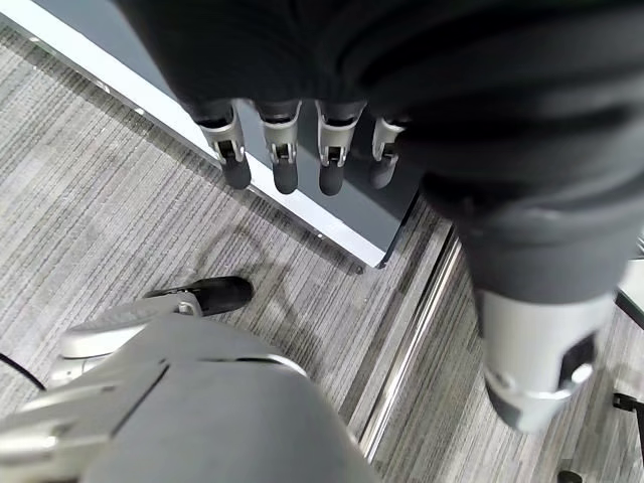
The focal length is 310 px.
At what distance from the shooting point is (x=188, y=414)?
9.0 cm

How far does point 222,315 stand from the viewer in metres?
0.602

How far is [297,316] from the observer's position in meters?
0.657

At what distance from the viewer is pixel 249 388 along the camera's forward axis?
0.344ft

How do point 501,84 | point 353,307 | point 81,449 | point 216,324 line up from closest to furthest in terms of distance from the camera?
point 501,84
point 81,449
point 216,324
point 353,307

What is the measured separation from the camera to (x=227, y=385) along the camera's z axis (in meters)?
0.107

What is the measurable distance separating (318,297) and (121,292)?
1.183 feet

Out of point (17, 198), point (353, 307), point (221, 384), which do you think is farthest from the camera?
point (353, 307)

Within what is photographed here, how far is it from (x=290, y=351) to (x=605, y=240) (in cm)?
64.6

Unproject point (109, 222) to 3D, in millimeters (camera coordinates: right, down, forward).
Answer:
(-376, -63, 543)

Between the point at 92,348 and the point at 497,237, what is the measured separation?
302 millimetres

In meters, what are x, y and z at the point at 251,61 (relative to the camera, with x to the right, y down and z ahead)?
(-0.016, -0.040, 0.063)

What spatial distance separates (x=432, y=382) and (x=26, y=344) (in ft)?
2.616

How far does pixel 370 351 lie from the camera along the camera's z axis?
0.715 meters

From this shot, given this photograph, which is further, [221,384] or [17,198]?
[17,198]

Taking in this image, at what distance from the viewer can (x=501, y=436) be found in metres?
0.830

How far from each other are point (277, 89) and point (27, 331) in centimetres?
65.5

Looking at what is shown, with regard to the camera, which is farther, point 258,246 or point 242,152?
point 258,246

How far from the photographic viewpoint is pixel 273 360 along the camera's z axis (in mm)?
132

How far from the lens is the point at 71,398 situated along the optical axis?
9.7cm

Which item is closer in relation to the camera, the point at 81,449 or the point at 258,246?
the point at 81,449

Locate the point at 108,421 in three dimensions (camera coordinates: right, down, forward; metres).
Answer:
(-0.060, 0.044, 0.086)

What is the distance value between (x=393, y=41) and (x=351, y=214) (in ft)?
1.599
